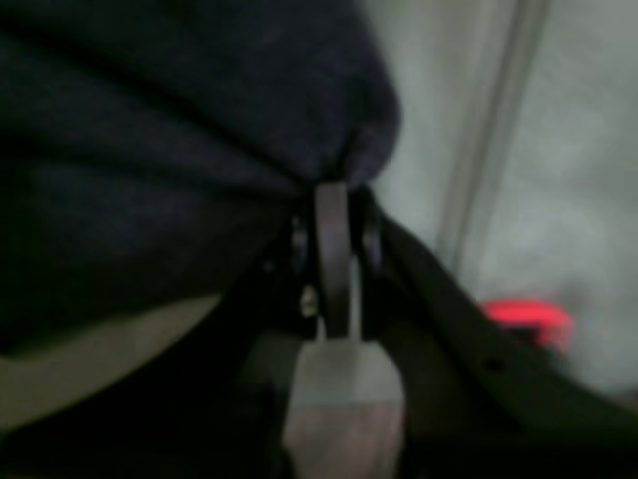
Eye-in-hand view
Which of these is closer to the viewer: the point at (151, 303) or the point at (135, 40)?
The point at (135, 40).
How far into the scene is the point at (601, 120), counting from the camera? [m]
About 0.113m.
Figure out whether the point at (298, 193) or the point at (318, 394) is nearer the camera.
The point at (298, 193).
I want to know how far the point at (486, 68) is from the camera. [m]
About 0.109m.
